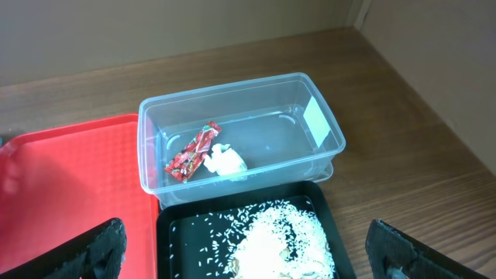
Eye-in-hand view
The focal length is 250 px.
Operator: What offset, measured in the gripper's frame, separates the fingertips from the black tray at column 181, row 242, in centimetres? Reply in plain English.
Robot: The black tray at column 181, row 242 is 10.3 cm to the left, 24.6 cm down and 22.2 cm forward.
Operator: how far ahead of the gripper tips is the red wrapper at column 181, row 167 along its axis
(in centimetres) Reply in plain English.
Robot: About 32.2 cm along the axis.
Operator: Before grasping the red wrapper at column 181, row 167, does the gripper need to go left? Reply YES or NO.
Robot: YES.
